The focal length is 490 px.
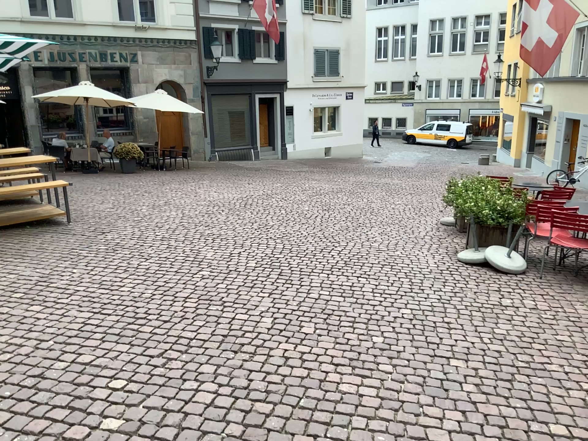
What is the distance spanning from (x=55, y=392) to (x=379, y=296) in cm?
292

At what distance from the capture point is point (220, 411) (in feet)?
8.60

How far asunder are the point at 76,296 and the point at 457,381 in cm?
328

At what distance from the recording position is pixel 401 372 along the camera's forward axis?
314 cm

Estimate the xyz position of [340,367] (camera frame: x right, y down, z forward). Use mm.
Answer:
(332, 958, 3191)

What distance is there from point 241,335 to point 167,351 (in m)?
0.57

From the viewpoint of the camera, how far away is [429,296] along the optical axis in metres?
4.71

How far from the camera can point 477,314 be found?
4.25 metres

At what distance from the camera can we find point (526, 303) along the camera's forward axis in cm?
459

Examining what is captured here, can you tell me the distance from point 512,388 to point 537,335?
104 centimetres

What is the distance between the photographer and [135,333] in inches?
142

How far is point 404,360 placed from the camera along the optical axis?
10.9 feet

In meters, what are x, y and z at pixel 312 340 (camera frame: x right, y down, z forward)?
(0.17, 0.88, 3.63)

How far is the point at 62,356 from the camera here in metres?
3.20

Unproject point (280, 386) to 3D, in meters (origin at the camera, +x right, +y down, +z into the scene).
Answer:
(-0.05, 0.99, 2.92)

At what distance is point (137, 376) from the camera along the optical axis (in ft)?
9.69
